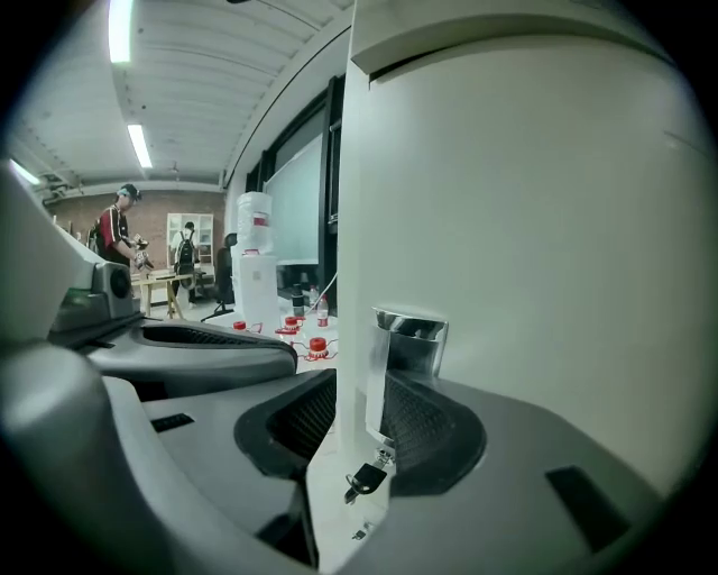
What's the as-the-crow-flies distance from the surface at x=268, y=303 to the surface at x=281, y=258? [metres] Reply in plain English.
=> Taking depth into account, the surface at x=268, y=303 and the surface at x=281, y=258 are 0.938 metres apart.
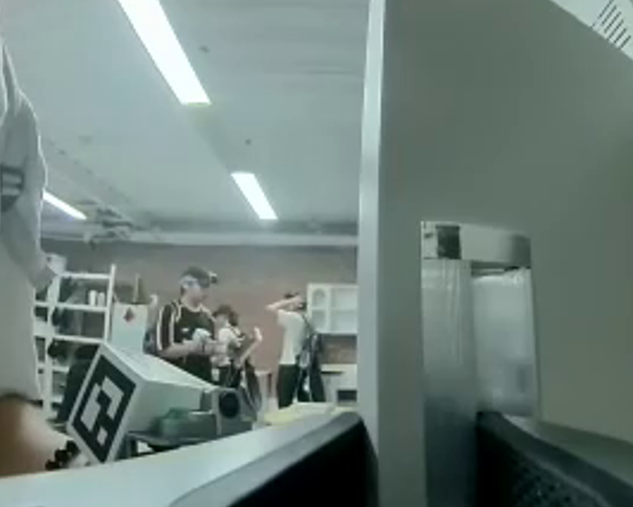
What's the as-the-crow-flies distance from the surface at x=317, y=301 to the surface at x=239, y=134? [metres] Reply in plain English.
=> Taking depth into account, the surface at x=317, y=301 and the surface at x=239, y=134 are 2.528 metres apart.
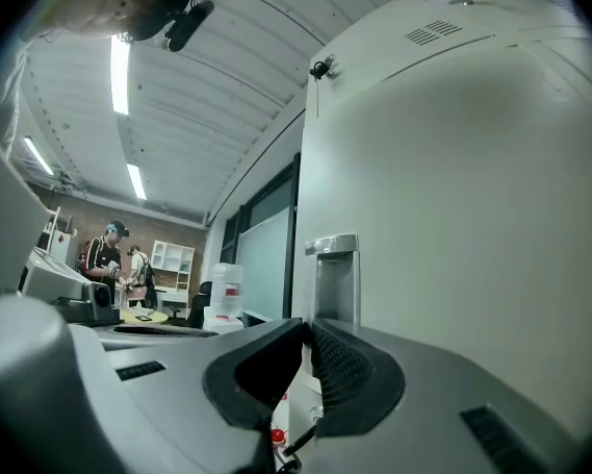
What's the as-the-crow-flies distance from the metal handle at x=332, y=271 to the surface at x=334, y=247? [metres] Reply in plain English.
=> Taking depth into account, the metal handle at x=332, y=271 and the surface at x=334, y=247 are 0.018 metres apart.
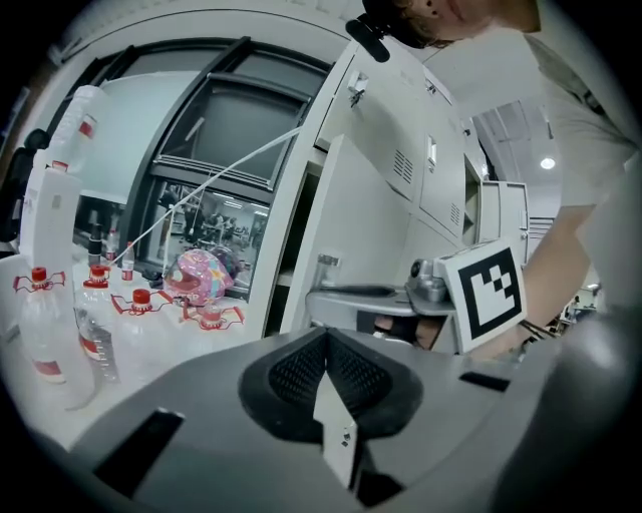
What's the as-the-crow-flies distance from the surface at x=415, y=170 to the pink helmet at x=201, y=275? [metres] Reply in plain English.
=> Taking depth into account, the surface at x=415, y=170 and the pink helmet at x=201, y=275 are 0.882 metres apart.
